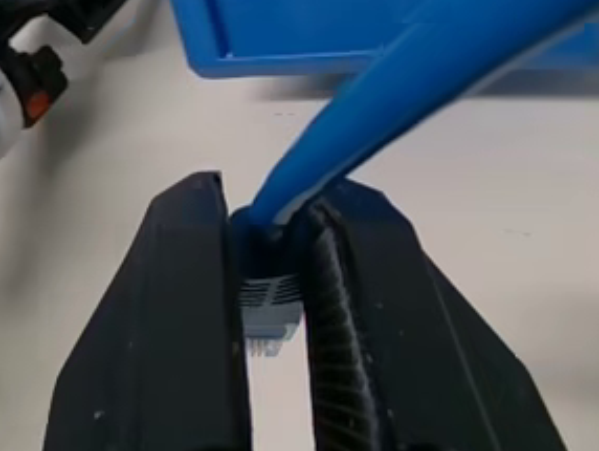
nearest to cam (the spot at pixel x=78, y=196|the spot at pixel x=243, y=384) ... the spot at pixel x=243, y=384
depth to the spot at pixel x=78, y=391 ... 7 centimetres
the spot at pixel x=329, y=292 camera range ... 8 centimetres
